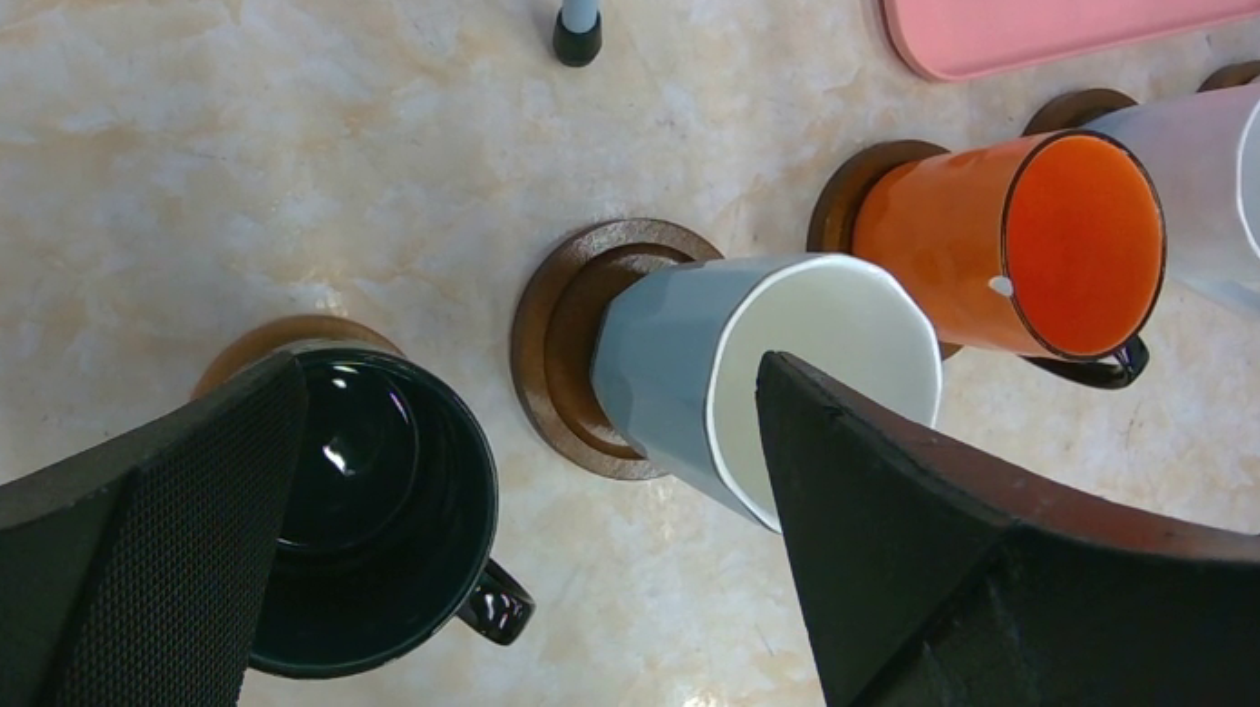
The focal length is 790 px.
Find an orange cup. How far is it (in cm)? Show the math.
Position in the image: (1046, 249)
Endpoints: (983, 347), (1048, 134)
Size in the image = √((1048 - 983)² + (347 - 134)²) = 223 px
Real size ≈ 8.5 cm
Depth = focal length × real size / size in the image = 790 × 8.5 / 223 = 30.1 cm
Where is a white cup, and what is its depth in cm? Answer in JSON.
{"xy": [818, 307], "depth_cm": 24.2}
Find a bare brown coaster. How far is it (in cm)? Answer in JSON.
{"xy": [615, 252], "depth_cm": 32.2}
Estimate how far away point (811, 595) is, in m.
0.12
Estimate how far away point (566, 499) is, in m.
0.33
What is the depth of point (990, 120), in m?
0.40
